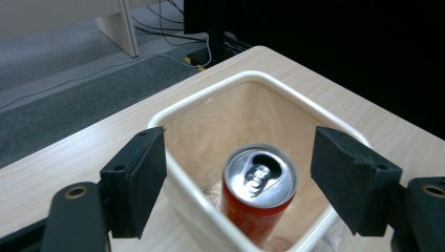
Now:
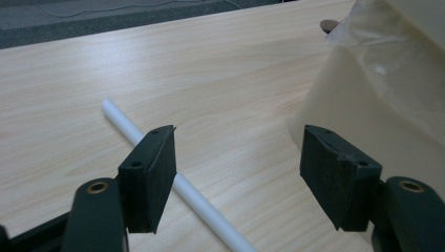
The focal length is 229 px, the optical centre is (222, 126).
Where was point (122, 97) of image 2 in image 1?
[33, 220]
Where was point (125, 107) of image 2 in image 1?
hidden
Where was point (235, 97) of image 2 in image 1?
hidden
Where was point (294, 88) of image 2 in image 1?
hidden
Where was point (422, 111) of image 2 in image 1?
[189, 211]
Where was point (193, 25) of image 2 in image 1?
[95, 131]
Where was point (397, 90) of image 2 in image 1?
[177, 200]
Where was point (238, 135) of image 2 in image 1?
hidden
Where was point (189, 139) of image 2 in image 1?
hidden
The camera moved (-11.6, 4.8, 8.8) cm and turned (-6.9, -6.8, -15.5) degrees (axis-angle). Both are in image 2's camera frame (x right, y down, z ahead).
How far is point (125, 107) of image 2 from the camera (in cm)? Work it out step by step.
Match in image 1: hidden, so can't triangulate
Depth ≈ 21.9 cm
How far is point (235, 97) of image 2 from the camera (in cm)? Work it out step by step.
Match in image 1: hidden, so can't triangulate
Depth ≈ 24.6 cm
